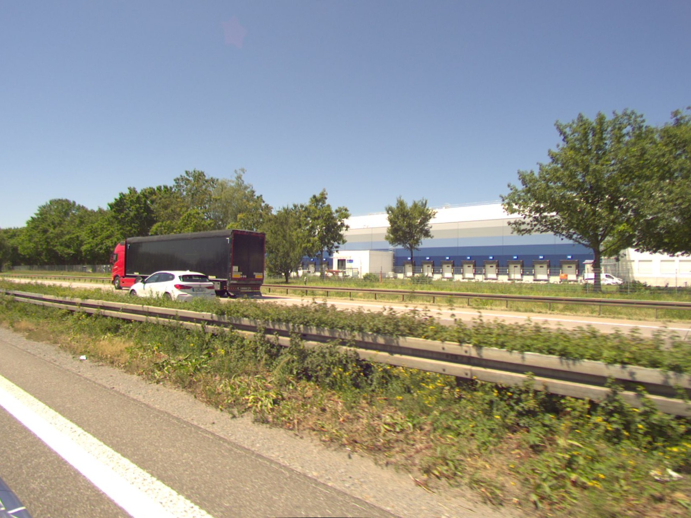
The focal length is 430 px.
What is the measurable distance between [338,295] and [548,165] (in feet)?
65.9

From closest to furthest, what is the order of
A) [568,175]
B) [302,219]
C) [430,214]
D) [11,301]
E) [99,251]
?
[11,301]
[568,175]
[430,214]
[302,219]
[99,251]

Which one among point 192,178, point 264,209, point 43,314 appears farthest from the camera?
point 192,178

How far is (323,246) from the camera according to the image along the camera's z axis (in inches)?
1982

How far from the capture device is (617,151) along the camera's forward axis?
31.1 metres

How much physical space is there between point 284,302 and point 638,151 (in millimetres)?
32703

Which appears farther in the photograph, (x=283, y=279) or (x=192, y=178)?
(x=192, y=178)

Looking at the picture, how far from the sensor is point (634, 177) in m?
35.9

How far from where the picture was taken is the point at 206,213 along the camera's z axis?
6399 centimetres

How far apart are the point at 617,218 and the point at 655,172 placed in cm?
422

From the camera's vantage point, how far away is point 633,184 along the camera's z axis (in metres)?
35.4

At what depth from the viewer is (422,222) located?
144 feet

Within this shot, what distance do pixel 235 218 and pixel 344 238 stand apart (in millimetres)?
20441

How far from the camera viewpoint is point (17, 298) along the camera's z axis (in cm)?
1286

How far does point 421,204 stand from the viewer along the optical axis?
4436 centimetres

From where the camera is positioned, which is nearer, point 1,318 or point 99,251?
point 1,318

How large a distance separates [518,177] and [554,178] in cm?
243

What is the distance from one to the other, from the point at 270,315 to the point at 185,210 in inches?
2320

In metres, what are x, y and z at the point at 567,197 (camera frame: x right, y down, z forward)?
(15.44, -4.20, 30.96)

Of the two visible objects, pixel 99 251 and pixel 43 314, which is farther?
pixel 99 251

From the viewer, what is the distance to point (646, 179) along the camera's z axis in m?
34.7

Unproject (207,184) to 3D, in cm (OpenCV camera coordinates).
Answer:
(-2373, -1247, 7271)

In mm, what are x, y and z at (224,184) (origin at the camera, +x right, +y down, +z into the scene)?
(-18649, -11091, 65363)
